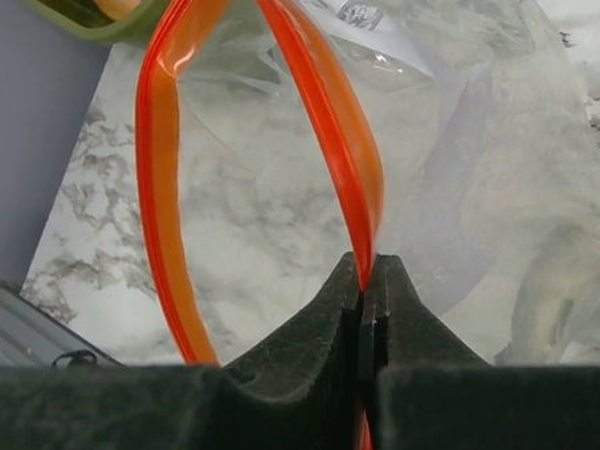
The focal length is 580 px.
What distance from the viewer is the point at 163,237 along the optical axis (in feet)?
0.623

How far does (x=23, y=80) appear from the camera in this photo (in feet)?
2.331

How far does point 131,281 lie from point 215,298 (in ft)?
0.391

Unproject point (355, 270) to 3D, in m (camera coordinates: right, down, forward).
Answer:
(0.013, 0.010, 0.127)

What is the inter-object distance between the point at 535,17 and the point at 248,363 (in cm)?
40.1

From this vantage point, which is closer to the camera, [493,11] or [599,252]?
[599,252]

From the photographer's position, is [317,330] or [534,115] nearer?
[317,330]

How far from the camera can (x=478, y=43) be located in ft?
1.346

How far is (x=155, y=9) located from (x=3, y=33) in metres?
0.363

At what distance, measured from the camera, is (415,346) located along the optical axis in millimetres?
85

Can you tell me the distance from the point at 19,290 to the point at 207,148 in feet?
1.093

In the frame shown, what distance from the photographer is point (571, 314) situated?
1.137ft

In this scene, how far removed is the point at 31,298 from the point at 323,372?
0.718 meters

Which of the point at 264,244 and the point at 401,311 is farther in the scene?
the point at 264,244

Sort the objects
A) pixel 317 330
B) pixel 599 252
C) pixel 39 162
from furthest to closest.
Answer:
pixel 39 162
pixel 599 252
pixel 317 330

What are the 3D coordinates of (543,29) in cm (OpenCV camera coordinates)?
(17.8, -14.3, 39.1)

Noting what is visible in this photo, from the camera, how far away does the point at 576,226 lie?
1.158 feet

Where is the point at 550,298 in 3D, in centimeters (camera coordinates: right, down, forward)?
(16.0, 4.8, 35.0)

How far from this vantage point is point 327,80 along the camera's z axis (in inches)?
4.90

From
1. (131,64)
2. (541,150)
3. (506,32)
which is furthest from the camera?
(131,64)

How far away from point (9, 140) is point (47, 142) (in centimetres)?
4.1

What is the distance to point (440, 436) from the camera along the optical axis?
31 mm

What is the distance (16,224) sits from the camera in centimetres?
75.7
